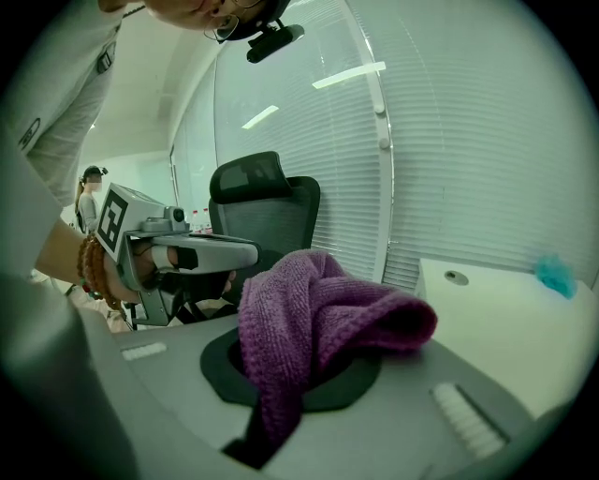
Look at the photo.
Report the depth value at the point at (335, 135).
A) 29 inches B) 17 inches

B

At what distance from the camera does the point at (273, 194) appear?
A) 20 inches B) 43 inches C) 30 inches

A

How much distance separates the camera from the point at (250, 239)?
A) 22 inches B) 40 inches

A

